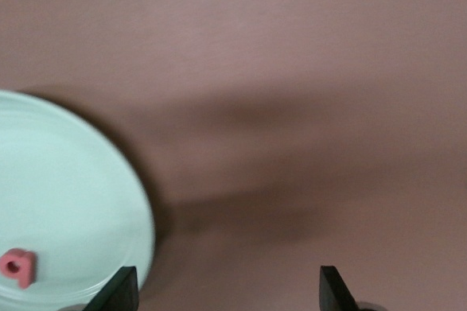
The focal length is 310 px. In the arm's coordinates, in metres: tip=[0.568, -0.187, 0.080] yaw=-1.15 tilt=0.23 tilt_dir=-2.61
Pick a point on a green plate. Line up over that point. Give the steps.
Green plate: at (70, 204)
Where the gripper would land: (232, 199)
Offset right in the image ≈ -0.127 m
Offset up in the image ≈ 0.003 m
Image right, in the arm's axes = (cos(yaw), sin(yaw)) = (cos(-1.15), sin(-1.15)) = (0.408, -0.913)
Image up, in the arm's axes = (-sin(yaw), cos(yaw)) = (0.913, 0.408)
Move = offset right × image right + offset up × image up = -0.127 × (0.408, -0.913) + 0.003 × (0.913, 0.408) = (-0.049, 0.117) m
Target = tip + move = (0.568, -0.187) + (-0.049, 0.117) = (0.519, -0.070) m
Distance to move = √((-0.049)² + 0.117²) = 0.127 m
Already lined up (within 0.02 m)? 0.127 ≥ 0.02, so no
